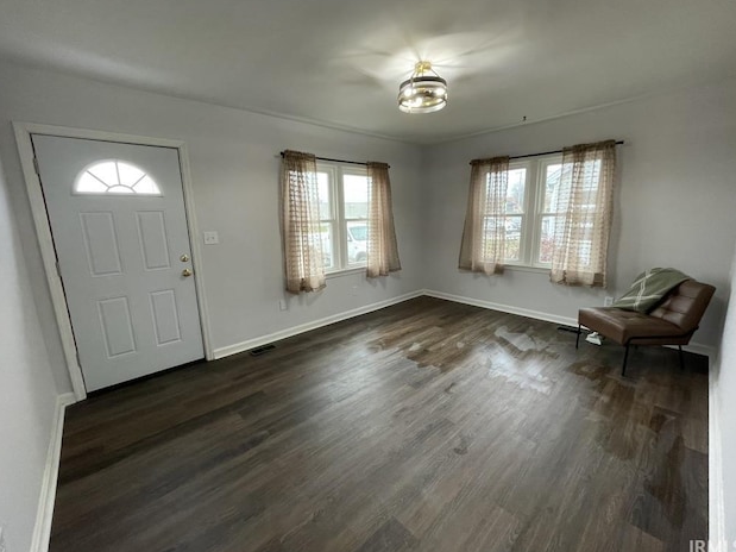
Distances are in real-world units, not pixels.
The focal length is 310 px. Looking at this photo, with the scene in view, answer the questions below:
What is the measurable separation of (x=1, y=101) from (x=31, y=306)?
1362 mm

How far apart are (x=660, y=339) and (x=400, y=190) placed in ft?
11.2

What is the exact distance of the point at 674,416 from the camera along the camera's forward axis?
83.8 inches

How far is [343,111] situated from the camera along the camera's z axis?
3232 mm

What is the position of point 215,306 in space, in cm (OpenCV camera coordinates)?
(-153, 30, 312)

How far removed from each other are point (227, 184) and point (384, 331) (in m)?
2.35

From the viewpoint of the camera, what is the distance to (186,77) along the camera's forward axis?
2344 millimetres

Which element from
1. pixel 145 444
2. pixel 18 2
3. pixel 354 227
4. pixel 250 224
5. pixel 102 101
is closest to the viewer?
pixel 18 2

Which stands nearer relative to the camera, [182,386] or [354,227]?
[182,386]

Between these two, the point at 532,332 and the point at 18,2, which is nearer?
the point at 18,2

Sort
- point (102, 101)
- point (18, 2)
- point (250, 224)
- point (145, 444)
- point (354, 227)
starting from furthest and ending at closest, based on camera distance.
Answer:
1. point (354, 227)
2. point (250, 224)
3. point (102, 101)
4. point (145, 444)
5. point (18, 2)

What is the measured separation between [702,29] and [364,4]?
2015mm

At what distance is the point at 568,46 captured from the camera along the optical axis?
6.65ft

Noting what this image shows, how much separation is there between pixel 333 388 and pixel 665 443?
7.21 ft

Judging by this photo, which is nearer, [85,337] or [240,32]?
[240,32]

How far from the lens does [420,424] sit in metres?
2.12

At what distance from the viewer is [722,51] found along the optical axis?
2.15 meters

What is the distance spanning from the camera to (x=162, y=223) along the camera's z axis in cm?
273

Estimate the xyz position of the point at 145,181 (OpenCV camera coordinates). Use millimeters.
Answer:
(-1879, -798, 2623)

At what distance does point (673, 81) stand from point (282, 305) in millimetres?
4217

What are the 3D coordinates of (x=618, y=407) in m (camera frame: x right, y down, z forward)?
(1.80, 0.94, 2.25)

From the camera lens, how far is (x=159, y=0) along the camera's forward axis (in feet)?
4.95

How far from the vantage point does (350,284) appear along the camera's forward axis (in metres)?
4.31
